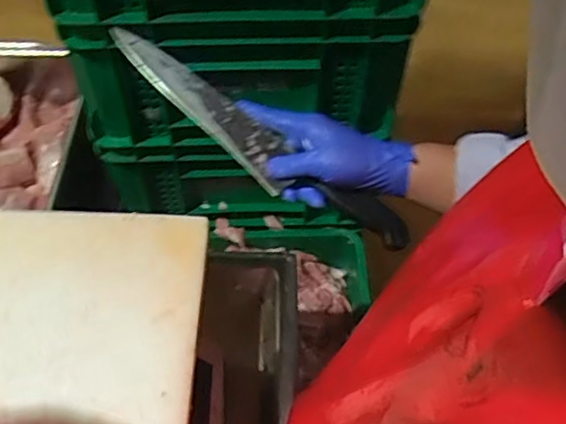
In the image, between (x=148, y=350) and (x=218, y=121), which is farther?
(x=218, y=121)

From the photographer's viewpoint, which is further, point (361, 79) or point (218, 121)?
point (361, 79)

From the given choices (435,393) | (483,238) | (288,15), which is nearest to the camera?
(435,393)

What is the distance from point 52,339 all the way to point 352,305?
0.80m

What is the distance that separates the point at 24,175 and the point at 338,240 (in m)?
0.67

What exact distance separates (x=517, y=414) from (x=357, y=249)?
991 mm

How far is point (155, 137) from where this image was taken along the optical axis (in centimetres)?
102.3

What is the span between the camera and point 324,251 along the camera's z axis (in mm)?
1281

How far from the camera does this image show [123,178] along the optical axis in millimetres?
1208

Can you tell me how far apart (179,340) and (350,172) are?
22.1 cm

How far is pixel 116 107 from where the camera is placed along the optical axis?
96.9 centimetres

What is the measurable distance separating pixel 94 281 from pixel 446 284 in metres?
0.38

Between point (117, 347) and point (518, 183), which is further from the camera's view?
point (117, 347)

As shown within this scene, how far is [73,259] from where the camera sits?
60.3 cm

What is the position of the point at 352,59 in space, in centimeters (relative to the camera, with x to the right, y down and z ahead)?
(10.2, -22.4, 90.9)

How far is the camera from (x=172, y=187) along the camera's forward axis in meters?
1.12

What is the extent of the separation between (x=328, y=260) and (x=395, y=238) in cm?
70.8

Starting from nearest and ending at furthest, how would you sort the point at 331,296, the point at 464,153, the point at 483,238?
the point at 483,238 → the point at 464,153 → the point at 331,296

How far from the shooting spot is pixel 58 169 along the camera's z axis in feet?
3.82

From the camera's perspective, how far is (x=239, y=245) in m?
1.24

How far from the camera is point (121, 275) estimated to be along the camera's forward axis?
597 mm

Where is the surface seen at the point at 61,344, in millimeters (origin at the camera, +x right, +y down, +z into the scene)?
(-204, 123, 557)

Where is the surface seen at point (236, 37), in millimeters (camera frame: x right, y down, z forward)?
(-65, -244, 855)
